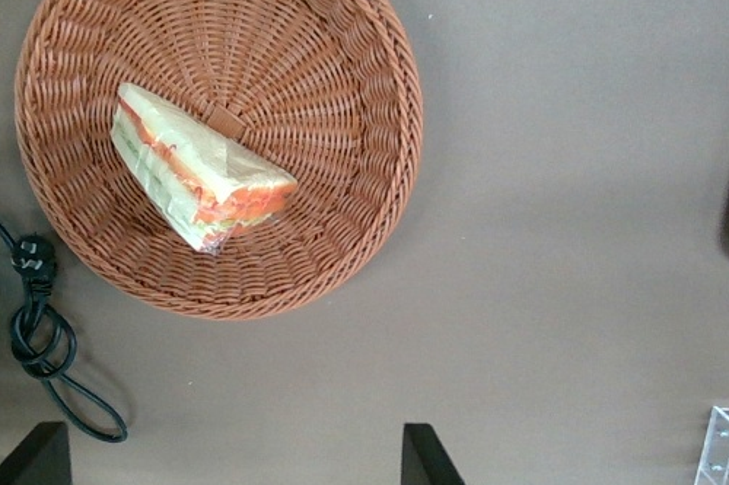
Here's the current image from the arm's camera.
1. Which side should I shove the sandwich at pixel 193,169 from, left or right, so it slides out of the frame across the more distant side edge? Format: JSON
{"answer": "left"}
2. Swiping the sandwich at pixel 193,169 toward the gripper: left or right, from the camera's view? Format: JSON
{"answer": "right"}
